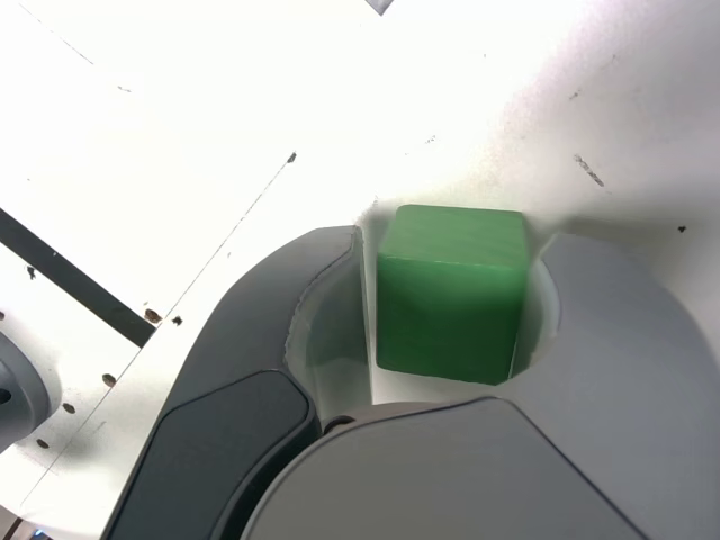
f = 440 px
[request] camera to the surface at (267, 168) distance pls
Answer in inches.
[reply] Around 6.2 inches
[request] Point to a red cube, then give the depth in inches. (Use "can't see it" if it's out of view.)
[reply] can't see it
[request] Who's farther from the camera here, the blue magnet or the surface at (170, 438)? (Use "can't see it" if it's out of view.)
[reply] can't see it
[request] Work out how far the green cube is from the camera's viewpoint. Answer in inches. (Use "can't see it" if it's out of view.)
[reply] Around 4.4 inches
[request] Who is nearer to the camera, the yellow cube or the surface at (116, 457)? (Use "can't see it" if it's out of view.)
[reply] can't see it
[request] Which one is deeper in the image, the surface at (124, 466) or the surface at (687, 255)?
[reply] The surface at (124, 466)
